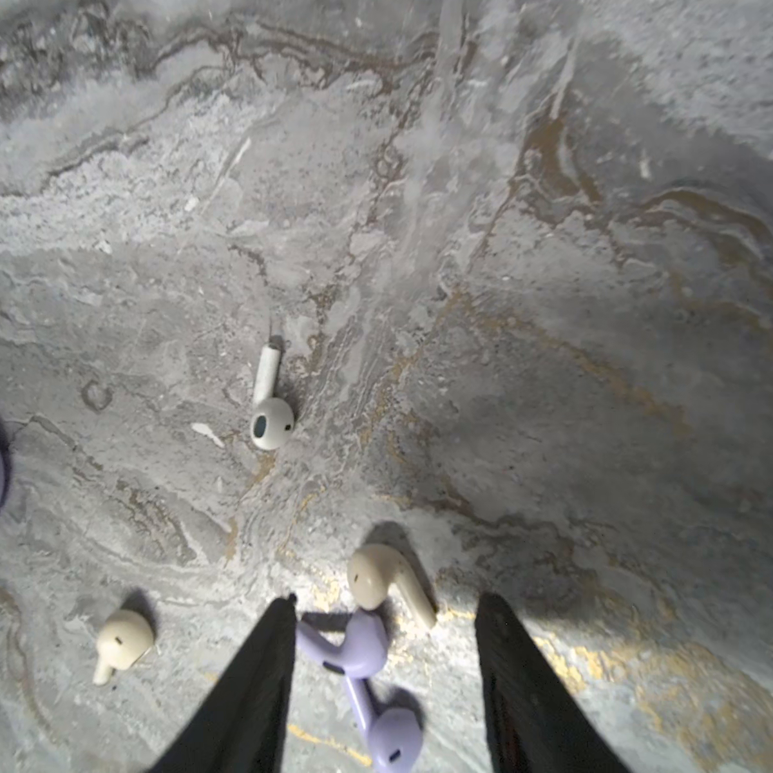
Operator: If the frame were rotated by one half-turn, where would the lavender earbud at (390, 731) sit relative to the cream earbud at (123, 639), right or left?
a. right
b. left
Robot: b. left
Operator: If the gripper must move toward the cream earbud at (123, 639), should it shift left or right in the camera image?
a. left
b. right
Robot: a. left
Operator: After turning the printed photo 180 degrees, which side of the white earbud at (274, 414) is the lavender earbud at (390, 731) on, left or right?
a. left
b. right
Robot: a. left
